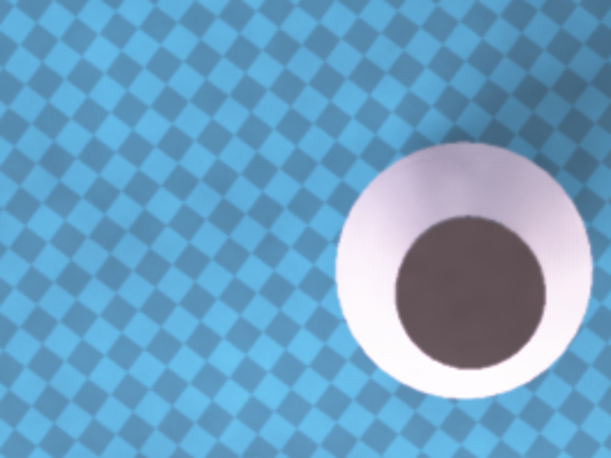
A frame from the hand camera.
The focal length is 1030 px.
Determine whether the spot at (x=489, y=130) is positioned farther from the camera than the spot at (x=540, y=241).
yes
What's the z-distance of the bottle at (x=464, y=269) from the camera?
about 20.2 cm
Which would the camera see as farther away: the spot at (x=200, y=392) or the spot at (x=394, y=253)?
the spot at (x=200, y=392)
